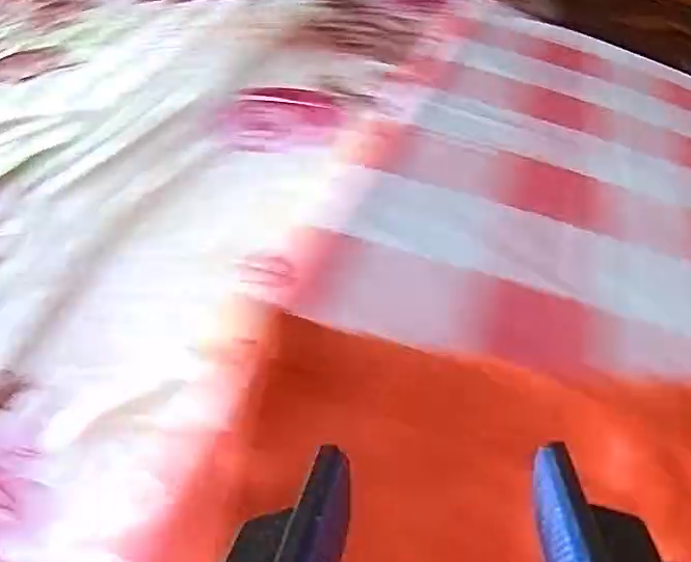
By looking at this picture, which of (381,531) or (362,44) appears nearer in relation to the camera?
(381,531)

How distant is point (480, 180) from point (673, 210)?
119mm

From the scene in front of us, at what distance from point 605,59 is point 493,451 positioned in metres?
0.425

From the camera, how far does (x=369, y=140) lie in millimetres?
349

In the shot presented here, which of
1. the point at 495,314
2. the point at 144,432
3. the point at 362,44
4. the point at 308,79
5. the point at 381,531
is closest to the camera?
the point at 381,531

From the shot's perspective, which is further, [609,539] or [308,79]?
[308,79]

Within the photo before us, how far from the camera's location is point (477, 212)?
0.311m

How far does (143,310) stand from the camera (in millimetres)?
413

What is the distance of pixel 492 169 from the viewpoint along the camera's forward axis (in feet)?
1.120

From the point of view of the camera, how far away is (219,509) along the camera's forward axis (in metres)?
0.184

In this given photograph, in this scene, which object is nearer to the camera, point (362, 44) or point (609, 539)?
point (609, 539)

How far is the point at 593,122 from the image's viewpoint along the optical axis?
0.407m

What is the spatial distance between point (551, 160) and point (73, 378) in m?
0.315

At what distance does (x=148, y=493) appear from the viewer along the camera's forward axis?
0.319m

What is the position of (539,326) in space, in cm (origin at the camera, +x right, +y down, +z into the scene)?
(8.0, 1.9, 25.7)

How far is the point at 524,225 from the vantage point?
1.007 feet

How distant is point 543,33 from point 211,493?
49.2cm

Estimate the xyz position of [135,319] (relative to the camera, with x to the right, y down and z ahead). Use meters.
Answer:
(-0.138, 0.024, 0.405)

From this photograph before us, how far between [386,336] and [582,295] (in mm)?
96

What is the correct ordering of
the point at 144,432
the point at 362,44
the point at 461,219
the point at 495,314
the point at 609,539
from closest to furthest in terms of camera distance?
the point at 609,539 → the point at 495,314 → the point at 461,219 → the point at 144,432 → the point at 362,44

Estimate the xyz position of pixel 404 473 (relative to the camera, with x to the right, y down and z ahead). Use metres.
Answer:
(0.018, 0.062, 0.199)

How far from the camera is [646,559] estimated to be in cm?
7.6

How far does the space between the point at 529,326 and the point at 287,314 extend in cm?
9.9
